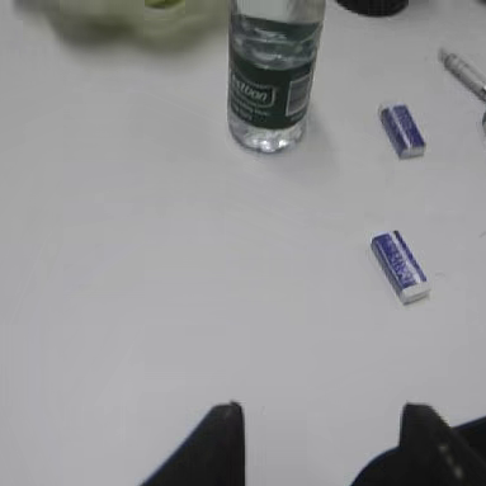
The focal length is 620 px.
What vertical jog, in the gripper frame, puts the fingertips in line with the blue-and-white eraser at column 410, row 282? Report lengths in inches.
2.9 inches down.
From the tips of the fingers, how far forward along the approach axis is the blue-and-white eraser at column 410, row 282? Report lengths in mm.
About 279 millimetres.
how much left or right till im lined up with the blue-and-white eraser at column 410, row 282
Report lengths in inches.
2.5 inches to the right.
